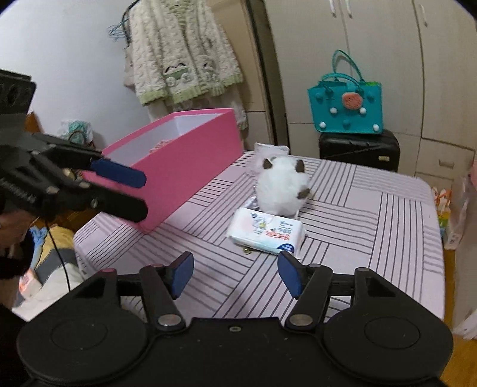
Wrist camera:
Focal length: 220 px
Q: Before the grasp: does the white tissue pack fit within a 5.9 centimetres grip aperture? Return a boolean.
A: True
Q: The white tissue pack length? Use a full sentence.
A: Measured end to end, the white tissue pack is approximately 8.7 centimetres.
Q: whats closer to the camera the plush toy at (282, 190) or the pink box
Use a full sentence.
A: The plush toy at (282, 190) and the pink box differ in depth, and the closer of them is the plush toy.
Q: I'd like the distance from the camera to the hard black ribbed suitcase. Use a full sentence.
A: The camera sees the hard black ribbed suitcase at a depth of 71.2 centimetres.
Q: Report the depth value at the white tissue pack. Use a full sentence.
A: Relative to the camera, the white tissue pack sits at a depth of 24.8 centimetres.
